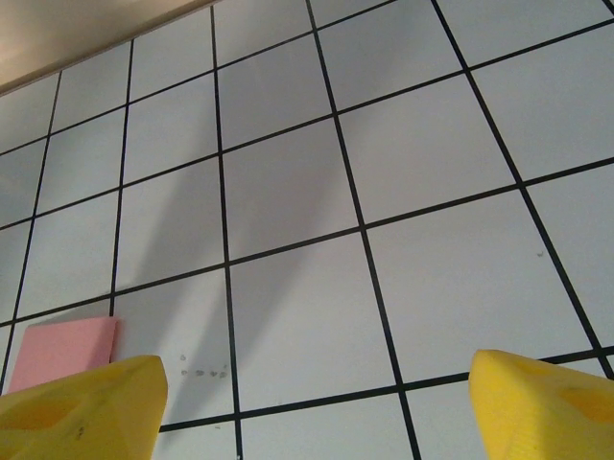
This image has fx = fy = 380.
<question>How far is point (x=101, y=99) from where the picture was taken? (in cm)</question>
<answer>39.7cm.</answer>
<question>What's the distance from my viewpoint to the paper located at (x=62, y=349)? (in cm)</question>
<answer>28.8cm.</answer>
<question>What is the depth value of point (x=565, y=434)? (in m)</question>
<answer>0.059m.</answer>
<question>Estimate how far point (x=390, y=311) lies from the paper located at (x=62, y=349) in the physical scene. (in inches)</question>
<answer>9.8in.</answer>
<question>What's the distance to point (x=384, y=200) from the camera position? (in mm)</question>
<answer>255mm.</answer>
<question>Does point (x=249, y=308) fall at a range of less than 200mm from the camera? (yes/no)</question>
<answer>No.</answer>
